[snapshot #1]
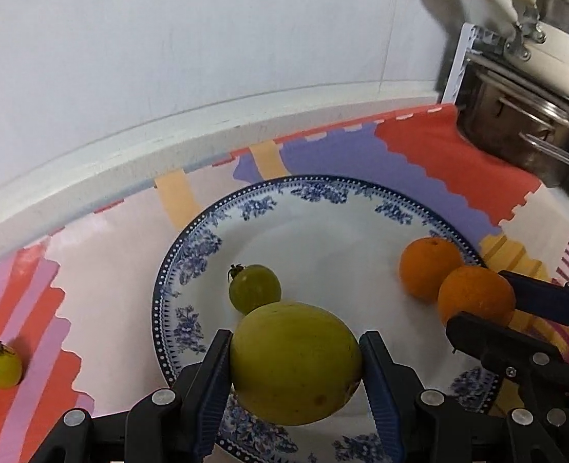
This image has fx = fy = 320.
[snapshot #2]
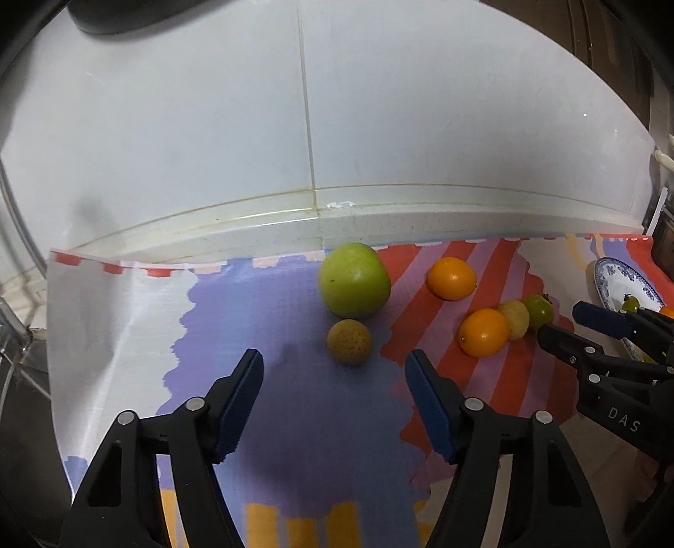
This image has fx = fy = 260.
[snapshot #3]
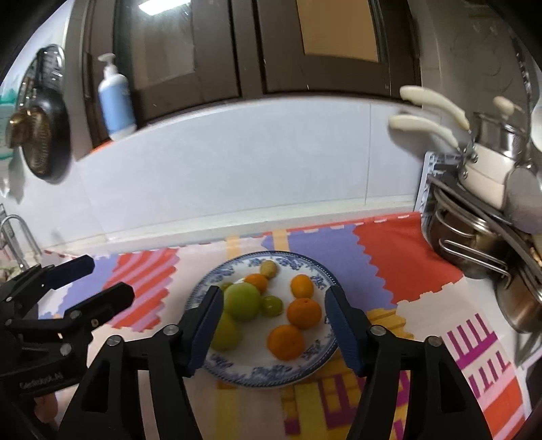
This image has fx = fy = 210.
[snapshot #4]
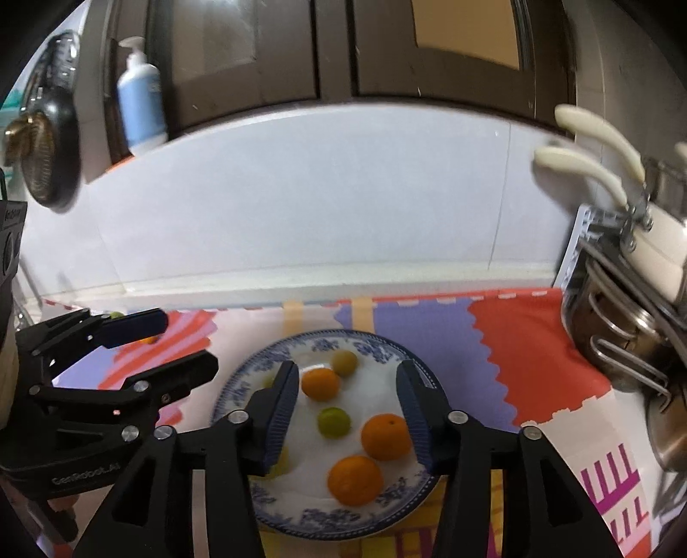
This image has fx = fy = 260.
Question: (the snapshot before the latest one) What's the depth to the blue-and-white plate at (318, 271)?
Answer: 0.296 metres

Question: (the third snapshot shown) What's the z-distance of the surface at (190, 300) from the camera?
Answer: 0.271 metres

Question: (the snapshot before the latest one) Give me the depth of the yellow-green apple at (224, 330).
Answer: 0.202 metres

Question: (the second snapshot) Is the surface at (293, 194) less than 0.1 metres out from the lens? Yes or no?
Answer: No

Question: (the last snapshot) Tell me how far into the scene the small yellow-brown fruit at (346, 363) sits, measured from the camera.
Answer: 0.251 metres

